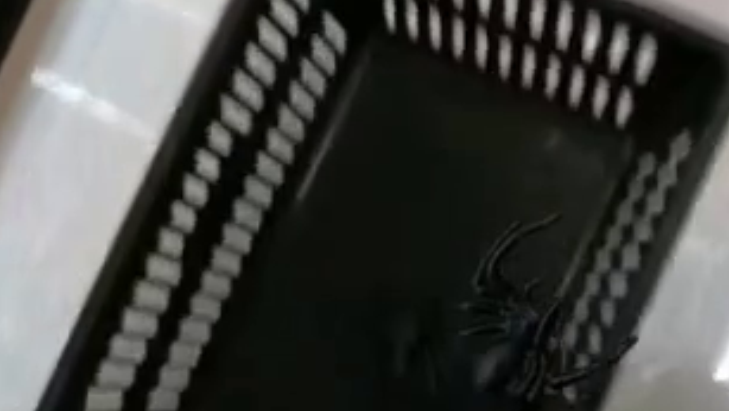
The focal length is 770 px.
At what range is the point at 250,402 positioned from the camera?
219 mm

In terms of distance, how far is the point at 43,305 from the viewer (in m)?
0.243

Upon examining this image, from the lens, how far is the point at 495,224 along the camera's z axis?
213 mm

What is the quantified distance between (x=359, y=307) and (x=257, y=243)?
3.4 cm

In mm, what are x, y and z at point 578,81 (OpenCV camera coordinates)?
(56, -32, 200)

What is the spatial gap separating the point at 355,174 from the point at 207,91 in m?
0.055

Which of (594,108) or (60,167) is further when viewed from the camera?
(60,167)

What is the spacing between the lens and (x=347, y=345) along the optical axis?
21.6cm

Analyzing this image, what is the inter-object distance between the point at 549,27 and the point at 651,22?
27 mm

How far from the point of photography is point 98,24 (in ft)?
0.836

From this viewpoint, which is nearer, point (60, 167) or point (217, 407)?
point (217, 407)

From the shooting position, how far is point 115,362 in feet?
0.619

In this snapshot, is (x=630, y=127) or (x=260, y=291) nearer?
(x=630, y=127)

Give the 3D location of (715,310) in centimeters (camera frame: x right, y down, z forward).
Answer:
(9.7, 2.8, 20.1)

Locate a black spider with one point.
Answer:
(516, 326)

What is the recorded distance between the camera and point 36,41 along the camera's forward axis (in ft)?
0.848

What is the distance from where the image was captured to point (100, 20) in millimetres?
255

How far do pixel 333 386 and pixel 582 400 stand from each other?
0.081 meters
